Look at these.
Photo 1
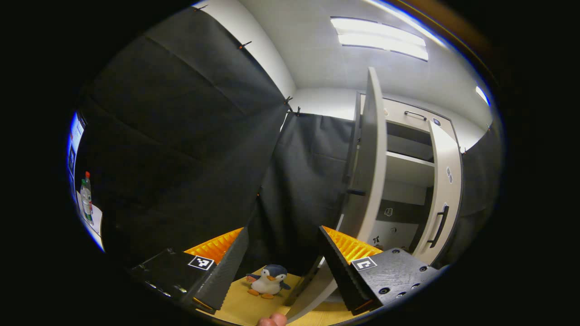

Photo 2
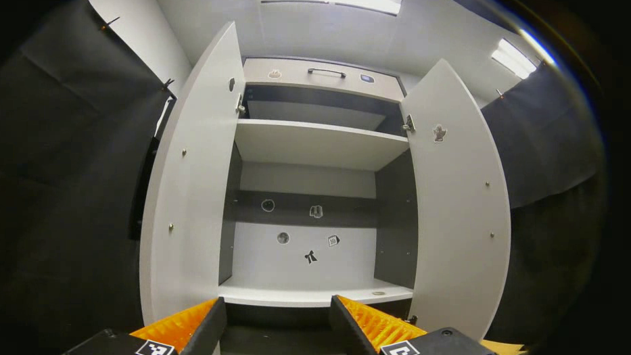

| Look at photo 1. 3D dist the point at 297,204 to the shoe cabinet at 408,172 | 28.3 inches. |
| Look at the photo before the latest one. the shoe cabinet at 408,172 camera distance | 17.6 inches. |
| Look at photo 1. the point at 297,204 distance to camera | 37.5 inches. |
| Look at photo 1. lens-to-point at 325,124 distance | 43.0 inches. |
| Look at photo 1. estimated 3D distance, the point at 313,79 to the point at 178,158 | 96.8 inches. |
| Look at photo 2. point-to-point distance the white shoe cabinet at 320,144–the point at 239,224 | 14.7 inches. |
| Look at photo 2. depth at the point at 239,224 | 25.0 inches. |
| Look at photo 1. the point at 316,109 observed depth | 80.8 inches. |
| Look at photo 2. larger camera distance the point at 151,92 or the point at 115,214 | The point at 151,92. |
